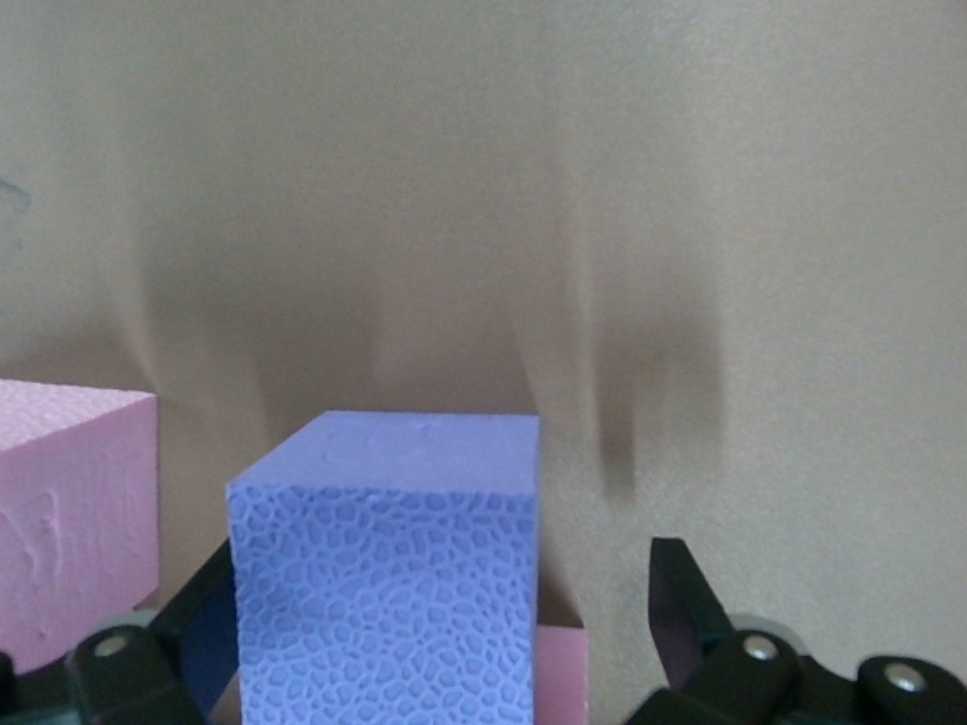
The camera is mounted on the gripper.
In the wrist image, what vertical offset does the purple block at (385, 526) have from the end effector's pointing axis? Report lengths in millimeters. No need to be exact. Spell it out.
twenty-eight millimetres up
In the wrist image, what vertical offset does the pink block at (56, 498) have from the end effector's pointing axis? Report lengths in millimeters. No need to be exact. Spell it out.
twenty-two millimetres up
Does the pink block at (56, 498) sit on the left-hand side of the gripper in this picture?
yes
Where does the purple block at (385, 526) sit, left or right, with respect to the gripper?
left
At what distance from the camera does the purple block at (385, 526) appear? Report lengths in millimeters. No need to be exact. Spell it out.
one hundred twenty-three millimetres
Depth of the pink block at (56, 498) from the viewer? Report lengths in millimeters. No need to be exact. Spell it out.
one hundred fifty-six millimetres
